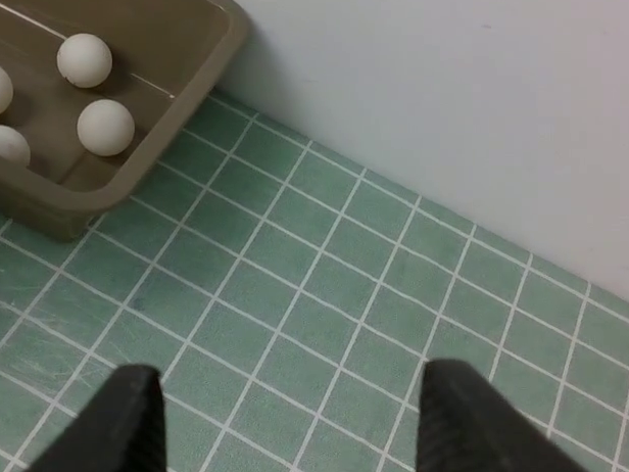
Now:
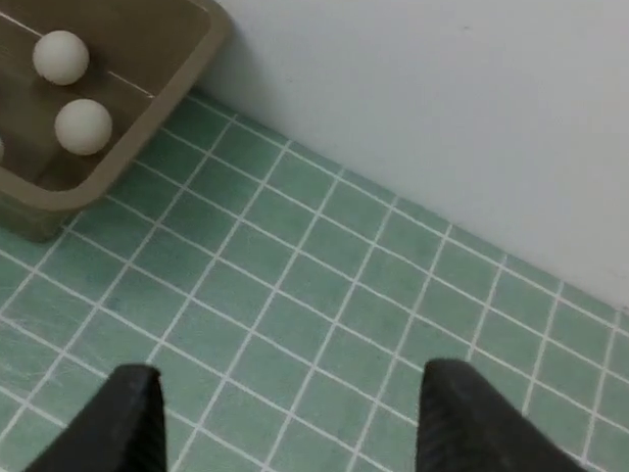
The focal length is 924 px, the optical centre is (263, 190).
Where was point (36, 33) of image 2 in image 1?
[59, 35]
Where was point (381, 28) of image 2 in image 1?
[405, 26]
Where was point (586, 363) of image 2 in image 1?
[616, 365]
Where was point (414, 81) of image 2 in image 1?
[438, 80]
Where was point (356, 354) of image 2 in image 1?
[383, 355]
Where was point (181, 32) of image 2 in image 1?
[201, 32]
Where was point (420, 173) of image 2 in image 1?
[444, 173]
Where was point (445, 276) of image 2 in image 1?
[471, 277]
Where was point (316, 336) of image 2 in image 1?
[341, 337]
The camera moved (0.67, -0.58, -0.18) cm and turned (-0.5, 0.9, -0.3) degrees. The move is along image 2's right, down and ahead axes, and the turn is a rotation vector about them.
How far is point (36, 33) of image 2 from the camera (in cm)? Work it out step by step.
Match in image 1: (59, 35)
Lens distortion: small
Corrected for the turn = (59, 35) rotated by (0.5, -0.9, 0.3) degrees = (44, 25)
Parallax in x = 44 - 36 = 8 px, too small to triangulate
Estimated depth ≈ 72.2 cm
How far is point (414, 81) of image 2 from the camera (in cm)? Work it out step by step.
Match in image 1: (438, 80)
Lens distortion: small
Corrected for the turn = (438, 80) rotated by (0.5, -0.9, 0.3) degrees = (424, 73)
Parallax in x = 424 - 414 = 10 px
Pixels from centre = 424 - 263 = 161 px
Depth = (focal length · move right - pixels from centre · move ahead) / parallax = (924 · 0.67 - 161 · (-0.18)) / 10 = (619.08 - (-28.98)) / 10 = 648.06 / 10 = 64.8 cm
